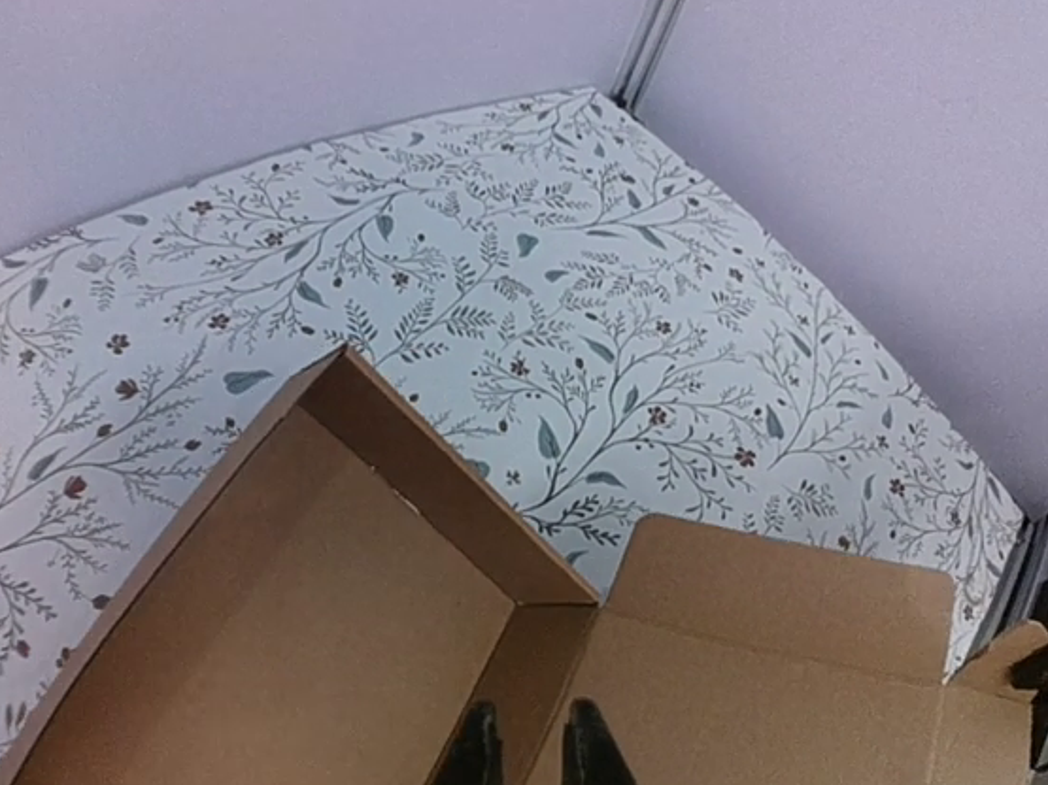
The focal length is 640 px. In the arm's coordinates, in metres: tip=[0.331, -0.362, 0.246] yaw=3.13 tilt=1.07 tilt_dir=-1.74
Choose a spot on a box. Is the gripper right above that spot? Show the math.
Box: pixel (352, 593)
Spot straight below the gripper: (402, 766)
Gap right in the image ≈ -0.031 m
Gap up in the image ≈ 0.074 m
Image right, in the arm's axes = (cos(yaw), sin(yaw)) = (cos(3.13), sin(3.13)) = (-1.000, 0.012)
Image up, in the arm's axes = (-sin(yaw), cos(yaw)) = (-0.012, -1.000)
Move = gap right × image right + gap up × image up = -0.031 × (-1.000, 0.012) + 0.074 × (-0.012, -1.000) = (0.030, -0.074) m
New position = tip + move = (0.331, -0.362) + (0.030, -0.074) = (0.361, -0.436) m
Distance to move = √(0.030² + (-0.074)²) = 0.080 m
Lined up (within 0.02 m)? 0.080 ≥ 0.02, so no
